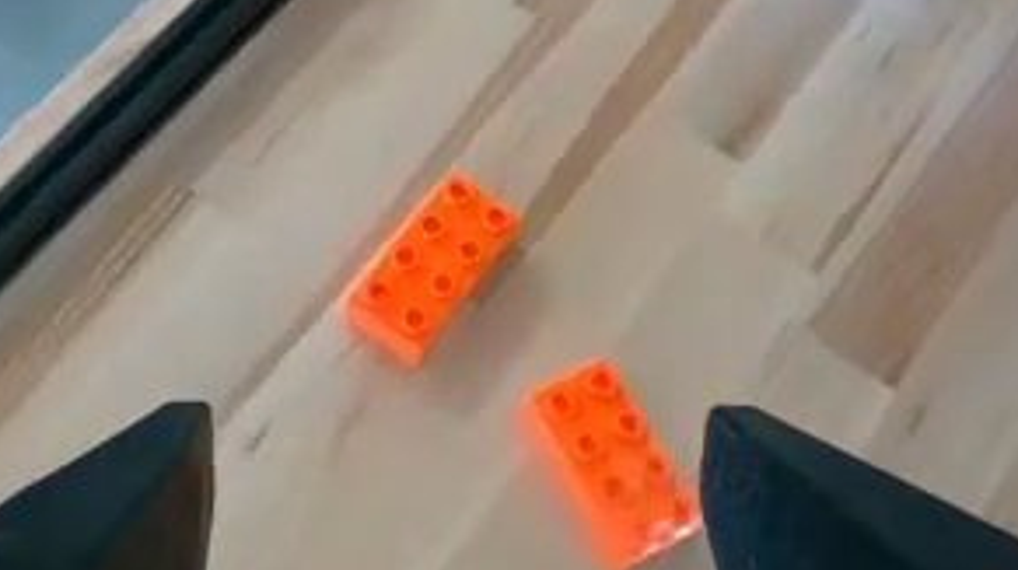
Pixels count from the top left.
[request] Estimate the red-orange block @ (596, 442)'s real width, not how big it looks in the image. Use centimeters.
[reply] 3.3 centimeters
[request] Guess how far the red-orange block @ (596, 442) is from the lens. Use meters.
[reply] 0.371 meters
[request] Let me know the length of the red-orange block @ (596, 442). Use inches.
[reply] 2.5 inches
